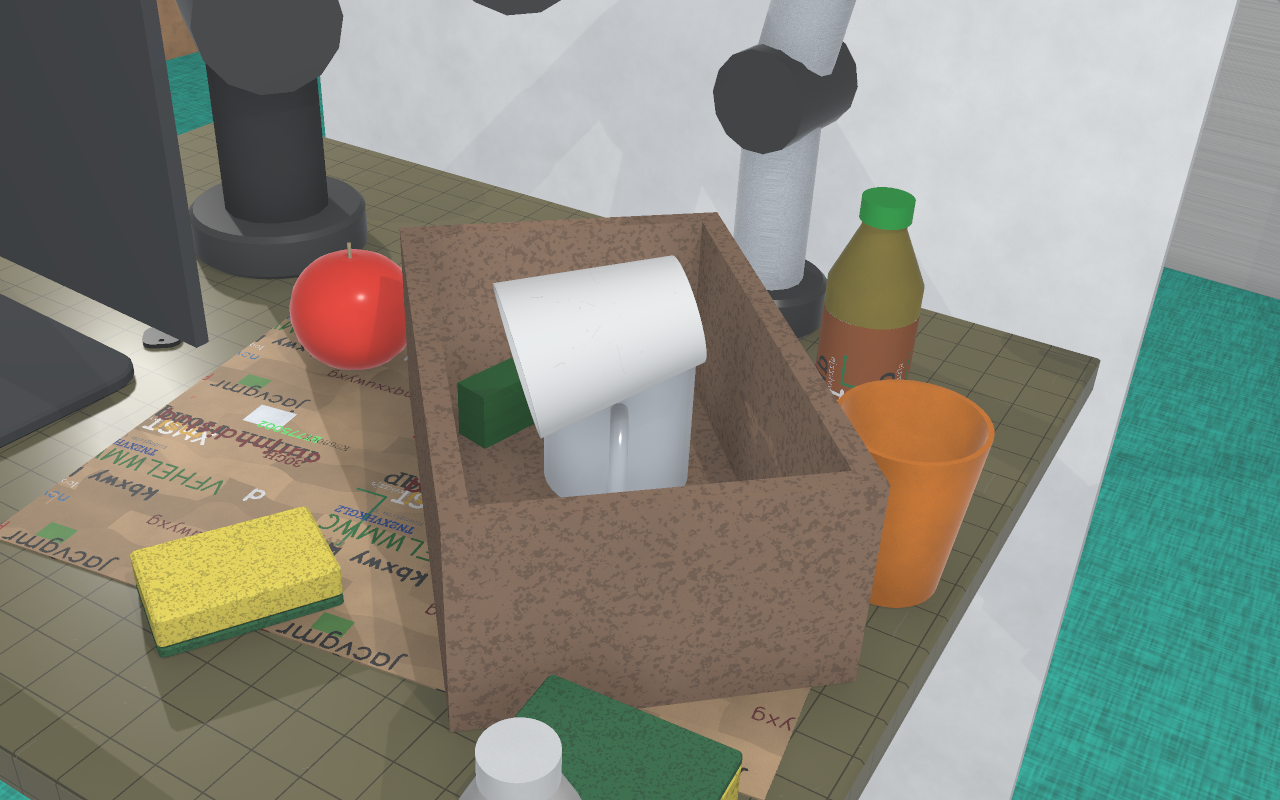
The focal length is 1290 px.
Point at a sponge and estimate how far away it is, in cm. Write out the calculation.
Pixel: (235, 580)
Endpoints: (143, 606), (330, 549)
Size in the image = √((330 − 143)² + (606 − 549)²) = 195 px
Real size ≈ 9.4 cm
Depth = focal length × real size / size in the image = 1290 × 9.4 / 195 = 62.2 cm
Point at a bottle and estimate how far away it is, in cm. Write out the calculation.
Pixel: (872, 297)
Endpoints: (826, 288), (921, 301)
Size in the image = √((921 − 826)² + (301 − 288)²) = 96 px
Real size ≈ 5.4 cm
Depth = focal length × real size / size in the image = 1290 × 5.4 / 96 = 72.6 cm
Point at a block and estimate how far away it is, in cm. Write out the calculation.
Pixel: (492, 405)
Endpoints: (476, 374), (505, 437)
Size in the image = √((505 − 476)² + (437 − 374)²) = 69 px
Real size ≈ 4.3 cm
Depth = focal length × real size / size in the image = 1290 × 4.3 / 69 = 80.4 cm
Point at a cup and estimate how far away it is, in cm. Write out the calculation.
Pixel: (919, 486)
Endpoints: (910, 380), (941, 574)
Size in the image = √((941 − 910)² + (574 − 380)²) = 196 px
Real size ≈ 10.4 cm
Depth = focal length × real size / size in the image = 1290 × 10.4 / 196 = 68.4 cm
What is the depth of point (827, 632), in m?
0.62
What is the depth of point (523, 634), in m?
0.58
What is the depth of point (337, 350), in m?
0.83
